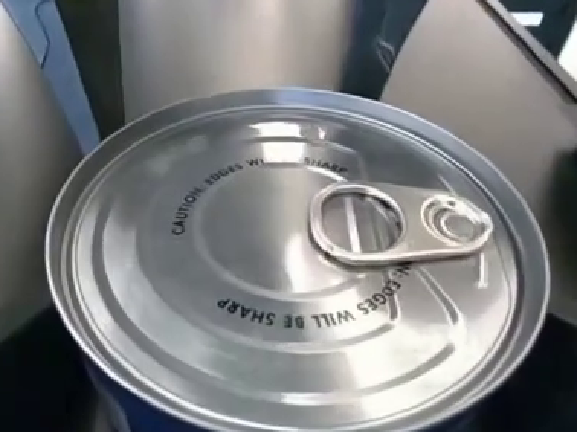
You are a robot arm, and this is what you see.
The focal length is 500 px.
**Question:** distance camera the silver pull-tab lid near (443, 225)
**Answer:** About 84 millimeters.

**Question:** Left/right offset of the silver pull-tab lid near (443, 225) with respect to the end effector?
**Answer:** Right by 25 millimeters.

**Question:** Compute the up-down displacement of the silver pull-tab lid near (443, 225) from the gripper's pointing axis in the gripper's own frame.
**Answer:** Up by 24 millimeters.

